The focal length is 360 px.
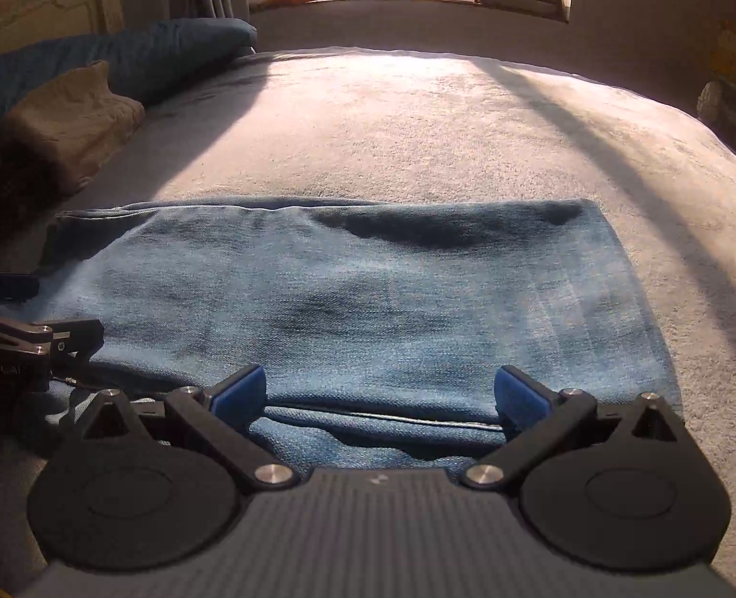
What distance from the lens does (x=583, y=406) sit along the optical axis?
0.245ft

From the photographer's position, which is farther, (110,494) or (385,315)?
(385,315)

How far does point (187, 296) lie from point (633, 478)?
0.21m

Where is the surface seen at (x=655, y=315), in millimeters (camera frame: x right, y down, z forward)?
(186, 12, 178)

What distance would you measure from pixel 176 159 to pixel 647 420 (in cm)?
45.3

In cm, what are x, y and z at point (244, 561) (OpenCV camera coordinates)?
(-1.7, 3.5, 3.6)

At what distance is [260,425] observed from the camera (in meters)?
0.13

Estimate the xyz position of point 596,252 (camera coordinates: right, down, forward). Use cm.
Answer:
(14.0, -2.8, 18.7)

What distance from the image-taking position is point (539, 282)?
18.4cm

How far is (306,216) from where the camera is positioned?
0.740 feet

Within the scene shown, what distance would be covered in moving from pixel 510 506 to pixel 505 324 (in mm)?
132

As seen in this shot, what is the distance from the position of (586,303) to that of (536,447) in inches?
5.42

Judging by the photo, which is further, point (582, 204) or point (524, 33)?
point (524, 33)

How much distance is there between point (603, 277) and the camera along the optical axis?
0.17 m

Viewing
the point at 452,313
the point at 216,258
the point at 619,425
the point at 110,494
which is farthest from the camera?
the point at 216,258

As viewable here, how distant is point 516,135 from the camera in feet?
1.13

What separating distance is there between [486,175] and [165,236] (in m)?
0.26

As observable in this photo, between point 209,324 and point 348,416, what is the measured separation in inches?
3.47

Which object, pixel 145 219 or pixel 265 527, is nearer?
pixel 265 527

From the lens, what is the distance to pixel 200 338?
16.9cm

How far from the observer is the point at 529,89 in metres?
0.49

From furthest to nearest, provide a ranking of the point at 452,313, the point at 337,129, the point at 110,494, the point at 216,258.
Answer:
the point at 337,129 > the point at 216,258 > the point at 452,313 > the point at 110,494

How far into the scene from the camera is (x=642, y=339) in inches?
5.70
